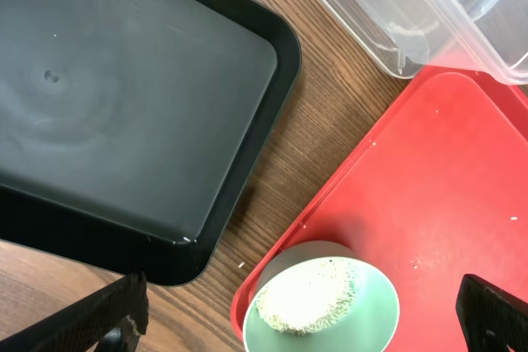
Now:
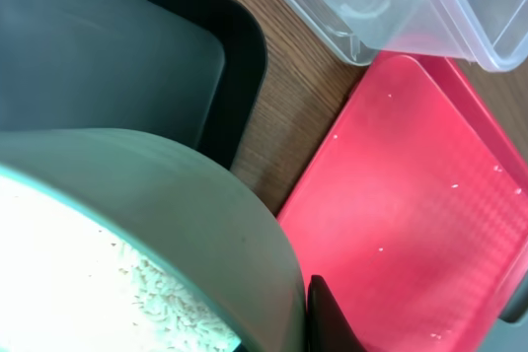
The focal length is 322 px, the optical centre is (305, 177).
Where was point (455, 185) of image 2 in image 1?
[515, 218]
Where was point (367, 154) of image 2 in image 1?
[407, 166]
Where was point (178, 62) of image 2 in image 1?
[239, 64]
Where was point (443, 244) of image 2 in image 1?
[495, 280]
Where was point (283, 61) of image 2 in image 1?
[330, 70]
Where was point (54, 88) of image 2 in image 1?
[149, 76]
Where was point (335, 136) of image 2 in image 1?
[373, 143]
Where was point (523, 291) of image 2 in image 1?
out of view
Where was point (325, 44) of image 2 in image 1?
[371, 57]
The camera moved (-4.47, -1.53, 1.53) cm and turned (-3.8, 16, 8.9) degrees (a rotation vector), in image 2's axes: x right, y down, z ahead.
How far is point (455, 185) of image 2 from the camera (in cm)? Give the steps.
Match in image 1: (515, 218)
Lens distortion: small
Corrected for the turn = (515, 218) rotated by (3.8, -16, -8.9) degrees = (406, 170)
Disparity in x = 406 - 455 = -49 px
Pixels from centre = 406 - 305 = 101 px
Depth = (focal length · move right - pixels from centre · move ahead) / disparity = (322 · (-4.47) - 101 · 1.53) / (-49) = (-1439.34 - 154.53) / (-49) = -1593.87 / (-49) = 32.5 cm
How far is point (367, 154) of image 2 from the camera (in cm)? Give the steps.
Match in image 1: (407, 166)
Lens distortion: small
Corrected for the turn = (407, 166) rotated by (3.8, -16, -8.9) degrees = (310, 137)
Disparity in x = 310 - 367 = -57 px
Pixels from centre = 310 - 305 = 5 px
Depth = (focal length · move right - pixels from centre · move ahead) / disparity = (322 · (-4.47) - 5 · 1.53) / (-57) = (-1439.34 - 7.65) / (-57) = -1446.99 / (-57) = 25.4 cm
